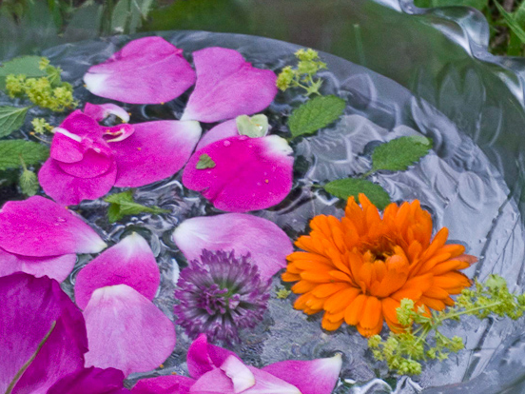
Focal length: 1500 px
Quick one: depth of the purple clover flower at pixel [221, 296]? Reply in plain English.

The distance from the camera to the purple clover flower at pixel [221, 296] is 46.4 centimeters.

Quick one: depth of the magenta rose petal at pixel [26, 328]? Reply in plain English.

The distance from the camera to the magenta rose petal at pixel [26, 328] is 42.4 centimeters.

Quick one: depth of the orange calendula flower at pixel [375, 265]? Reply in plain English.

The distance from the camera to the orange calendula flower at pixel [375, 265] is 44.8 centimeters.

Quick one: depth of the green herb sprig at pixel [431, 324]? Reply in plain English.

The distance from the camera to the green herb sprig at pixel [431, 324] is 45.1 centimeters.

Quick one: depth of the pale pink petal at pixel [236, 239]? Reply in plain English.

The distance from the camera to the pale pink petal at pixel [236, 239] is 47.9 centimeters.

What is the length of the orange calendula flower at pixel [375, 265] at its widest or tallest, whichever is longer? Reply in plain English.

In the real world, the longest dimension of the orange calendula flower at pixel [375, 265] is about 5.8 centimeters.

